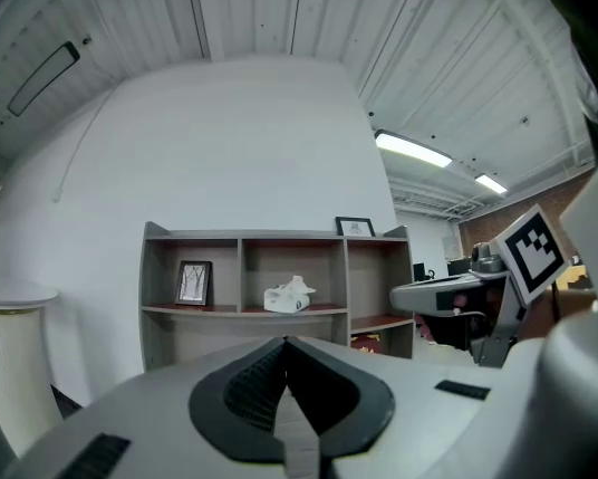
**How much more distant from the viewpoint is point column 189, row 338 than point column 385, row 361?
Options: 38.6 cm | 8.7 cm | 18.3 cm**
38.6 cm

**Please report the distance between the lens and point column 426, row 334.
Options: 37.0 cm | 17.7 cm**
17.7 cm

**Let me know the depth of point column 215, row 264.
Options: 75.8 cm | 106.8 cm | 53.7 cm**
53.7 cm

